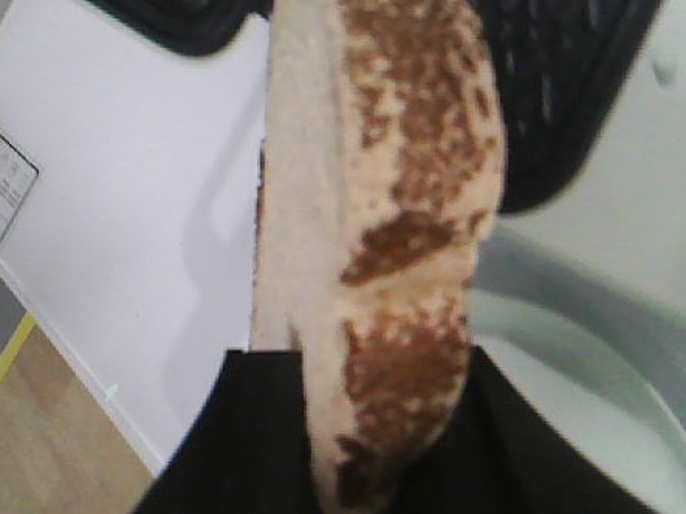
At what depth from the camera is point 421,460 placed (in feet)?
0.328

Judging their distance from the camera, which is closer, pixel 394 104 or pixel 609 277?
pixel 394 104

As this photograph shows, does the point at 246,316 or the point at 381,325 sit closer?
the point at 381,325

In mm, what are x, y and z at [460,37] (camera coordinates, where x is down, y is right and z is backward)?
(-26, 14, -89)

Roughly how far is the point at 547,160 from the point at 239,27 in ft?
0.487

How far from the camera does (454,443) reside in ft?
0.333

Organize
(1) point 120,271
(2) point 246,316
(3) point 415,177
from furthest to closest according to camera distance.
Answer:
(1) point 120,271 → (2) point 246,316 → (3) point 415,177

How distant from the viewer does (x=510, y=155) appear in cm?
26.4

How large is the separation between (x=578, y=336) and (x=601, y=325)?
21 millimetres

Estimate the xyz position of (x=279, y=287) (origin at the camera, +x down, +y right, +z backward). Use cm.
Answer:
(0.5, -1.0, -12.5)

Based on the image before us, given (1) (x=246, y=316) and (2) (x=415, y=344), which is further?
(1) (x=246, y=316)

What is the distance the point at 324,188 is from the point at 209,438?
0.037 meters

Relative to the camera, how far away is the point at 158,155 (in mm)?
472

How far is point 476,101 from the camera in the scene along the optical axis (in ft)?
0.281

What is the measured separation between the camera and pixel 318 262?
0.098 m

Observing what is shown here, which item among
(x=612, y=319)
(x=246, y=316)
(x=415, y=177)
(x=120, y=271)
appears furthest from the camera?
(x=120, y=271)

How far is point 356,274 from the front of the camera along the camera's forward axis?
0.087 metres

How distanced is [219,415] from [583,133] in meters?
0.182

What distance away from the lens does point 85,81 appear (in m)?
0.541

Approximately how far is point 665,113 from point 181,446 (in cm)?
19.1

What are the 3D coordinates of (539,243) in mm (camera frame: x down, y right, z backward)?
(-4, 64, -249)

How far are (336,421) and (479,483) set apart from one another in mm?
19

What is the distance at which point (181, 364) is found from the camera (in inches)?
16.25
